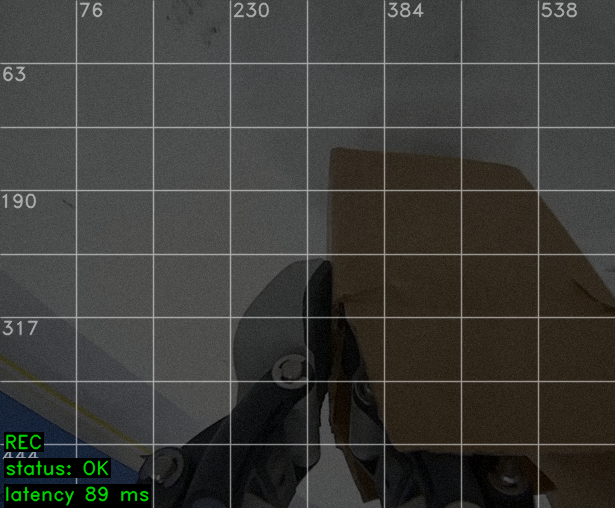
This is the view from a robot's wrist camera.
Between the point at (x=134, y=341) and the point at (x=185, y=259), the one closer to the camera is the point at (x=185, y=259).
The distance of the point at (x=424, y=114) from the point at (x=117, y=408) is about two hundred fifty-two centimetres.
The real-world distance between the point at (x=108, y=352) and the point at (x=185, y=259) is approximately twenty centimetres.
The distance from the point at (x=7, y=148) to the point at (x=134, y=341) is nineteen centimetres.
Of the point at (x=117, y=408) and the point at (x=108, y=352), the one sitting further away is the point at (x=117, y=408).
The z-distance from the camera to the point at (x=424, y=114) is seventeen centimetres.
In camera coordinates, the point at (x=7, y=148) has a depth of twenty-five centimetres.
